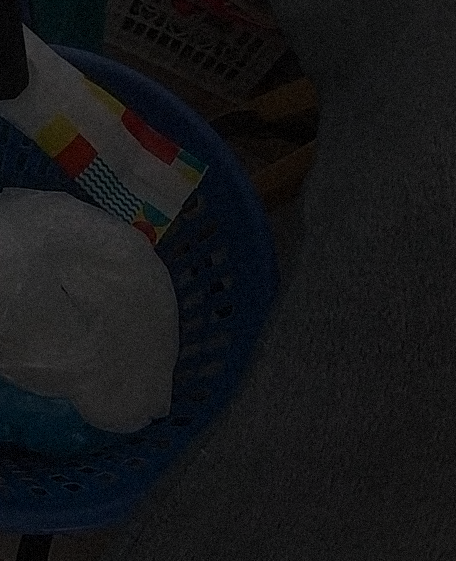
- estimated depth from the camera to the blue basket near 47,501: 19.0 centimeters
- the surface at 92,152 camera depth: 18.1 centimeters
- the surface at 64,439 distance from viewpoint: 25.1 centimeters
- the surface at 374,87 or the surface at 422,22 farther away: the surface at 374,87
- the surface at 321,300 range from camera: 16.0 centimeters
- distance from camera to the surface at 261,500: 11.6 centimeters
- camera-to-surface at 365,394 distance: 11.6 centimeters
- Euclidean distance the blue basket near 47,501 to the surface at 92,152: 14.9 centimeters
